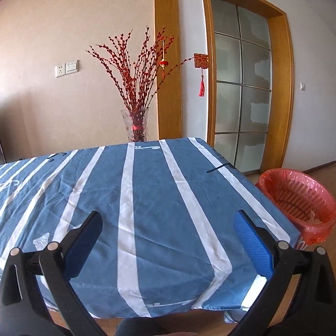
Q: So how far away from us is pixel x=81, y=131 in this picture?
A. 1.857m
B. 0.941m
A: B
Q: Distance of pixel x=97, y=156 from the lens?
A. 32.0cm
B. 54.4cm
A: B
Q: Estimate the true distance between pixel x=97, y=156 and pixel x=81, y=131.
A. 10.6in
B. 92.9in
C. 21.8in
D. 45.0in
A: C
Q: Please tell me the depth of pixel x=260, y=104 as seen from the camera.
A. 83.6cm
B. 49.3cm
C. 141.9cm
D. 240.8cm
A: C
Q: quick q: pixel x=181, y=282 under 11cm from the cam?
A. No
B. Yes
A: A
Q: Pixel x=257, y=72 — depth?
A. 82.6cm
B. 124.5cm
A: B
